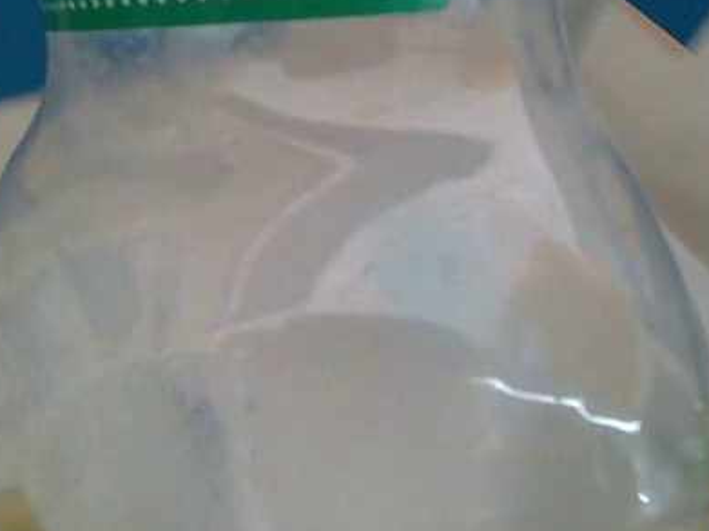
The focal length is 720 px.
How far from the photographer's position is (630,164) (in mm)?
796

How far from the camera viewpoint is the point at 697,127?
0.720 metres

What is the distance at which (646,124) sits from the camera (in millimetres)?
763

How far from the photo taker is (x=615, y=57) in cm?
76.1

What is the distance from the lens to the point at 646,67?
0.738 meters
